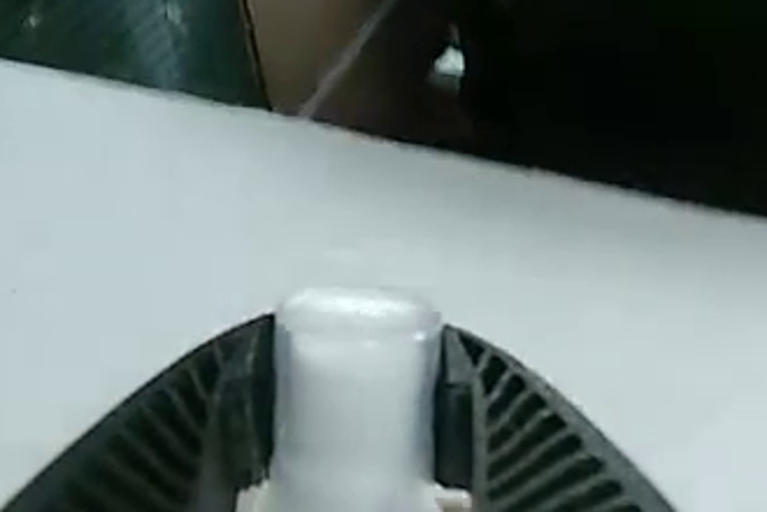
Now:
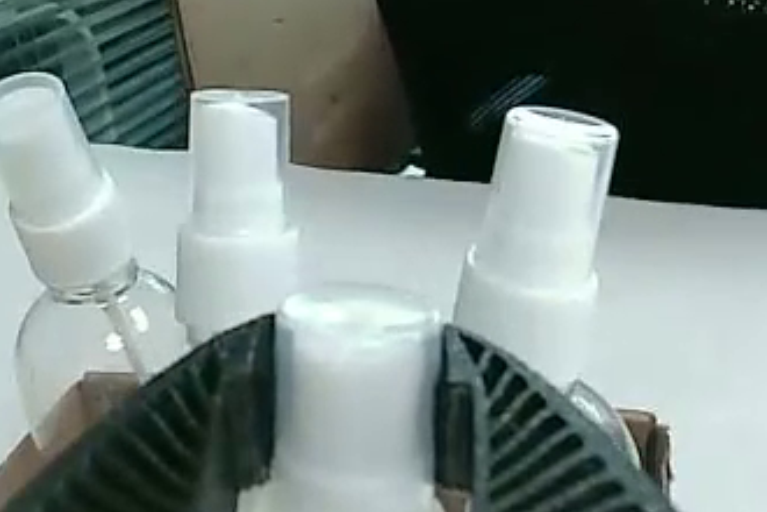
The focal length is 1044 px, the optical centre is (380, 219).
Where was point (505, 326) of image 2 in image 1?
out of view
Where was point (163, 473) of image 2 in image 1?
on the gripper
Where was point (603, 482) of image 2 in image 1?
on the gripper
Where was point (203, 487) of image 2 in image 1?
on the gripper
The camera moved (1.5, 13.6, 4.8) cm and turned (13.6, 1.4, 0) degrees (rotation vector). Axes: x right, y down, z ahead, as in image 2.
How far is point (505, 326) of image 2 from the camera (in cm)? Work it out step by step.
In image 1: out of view, so can't triangulate
Estimated depth ≈ 18.0 cm
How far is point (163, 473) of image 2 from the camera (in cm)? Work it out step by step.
In image 1: it moves with the camera, so can't triangulate
Estimated depth ≈ 10.6 cm
